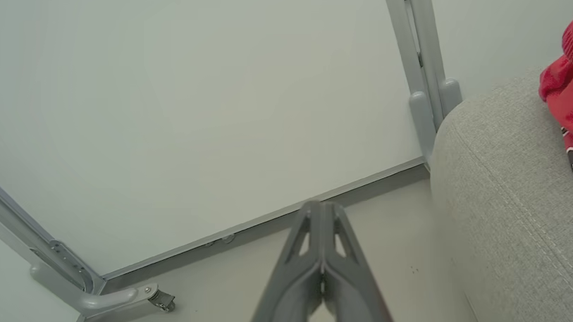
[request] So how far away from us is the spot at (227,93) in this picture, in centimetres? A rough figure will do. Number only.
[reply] 72
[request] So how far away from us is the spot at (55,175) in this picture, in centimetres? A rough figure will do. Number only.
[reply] 81
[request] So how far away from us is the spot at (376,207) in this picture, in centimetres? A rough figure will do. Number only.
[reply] 82
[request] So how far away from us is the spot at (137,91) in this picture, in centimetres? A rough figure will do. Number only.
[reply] 72
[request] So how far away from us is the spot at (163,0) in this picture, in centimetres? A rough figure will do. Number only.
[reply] 64
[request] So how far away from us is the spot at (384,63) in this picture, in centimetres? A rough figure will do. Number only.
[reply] 68
